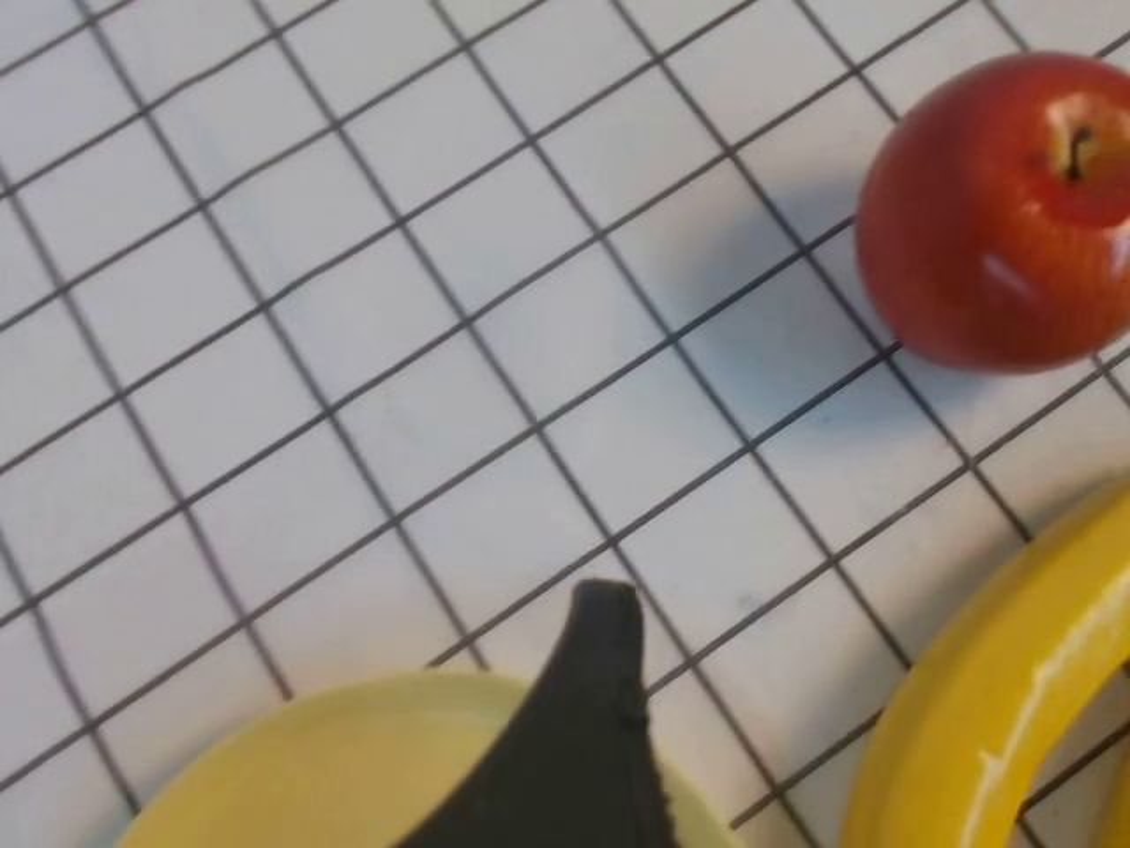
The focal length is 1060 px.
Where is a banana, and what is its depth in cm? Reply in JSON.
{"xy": [989, 691], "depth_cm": 25.6}
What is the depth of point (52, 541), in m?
0.32
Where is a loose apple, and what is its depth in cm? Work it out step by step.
Pixel: (998, 212)
Edge pixels: (992, 60), (992, 371)
Span in the image = 371 - 60 = 311 px
True span ≈ 7.5 cm
Distance = focal length × true span / span in the image = 1060 × 7.5 / 311 = 25.6 cm
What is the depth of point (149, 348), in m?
0.33
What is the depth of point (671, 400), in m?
0.32
